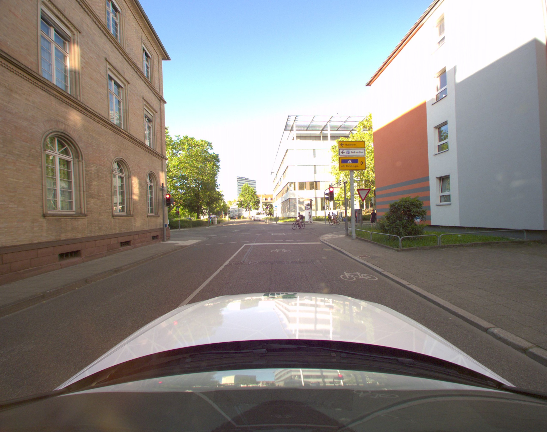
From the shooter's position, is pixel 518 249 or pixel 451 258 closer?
pixel 451 258

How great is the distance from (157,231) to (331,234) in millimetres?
12103

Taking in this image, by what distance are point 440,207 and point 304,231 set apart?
32.9 feet

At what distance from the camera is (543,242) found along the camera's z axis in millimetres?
7383

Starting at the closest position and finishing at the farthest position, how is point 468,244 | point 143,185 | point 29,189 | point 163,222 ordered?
point 29,189, point 468,244, point 143,185, point 163,222

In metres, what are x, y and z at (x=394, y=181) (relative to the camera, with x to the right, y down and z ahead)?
(8.47, -2.40, 14.79)

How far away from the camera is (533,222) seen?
24.4ft

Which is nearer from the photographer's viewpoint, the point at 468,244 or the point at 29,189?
the point at 29,189

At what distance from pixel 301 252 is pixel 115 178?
9685mm

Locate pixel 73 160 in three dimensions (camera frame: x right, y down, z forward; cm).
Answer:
(-767, -203, 770)

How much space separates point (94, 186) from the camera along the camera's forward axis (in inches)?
330

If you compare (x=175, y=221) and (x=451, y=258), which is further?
(x=175, y=221)

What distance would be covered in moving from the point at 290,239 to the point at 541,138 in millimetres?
11201

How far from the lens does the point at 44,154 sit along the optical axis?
6443mm

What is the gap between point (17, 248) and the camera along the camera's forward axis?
5.58m

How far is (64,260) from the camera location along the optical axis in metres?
6.95

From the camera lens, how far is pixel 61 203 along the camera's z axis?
717 centimetres

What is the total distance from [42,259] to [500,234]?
16.5 meters

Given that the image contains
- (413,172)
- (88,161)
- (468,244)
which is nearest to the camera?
(468,244)

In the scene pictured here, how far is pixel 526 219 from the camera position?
7.63m

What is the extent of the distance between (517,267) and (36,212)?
42.5 ft

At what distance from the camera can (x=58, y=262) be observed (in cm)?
661

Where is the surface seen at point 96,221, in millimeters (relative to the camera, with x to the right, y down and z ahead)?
(-7470, 280, 8447)
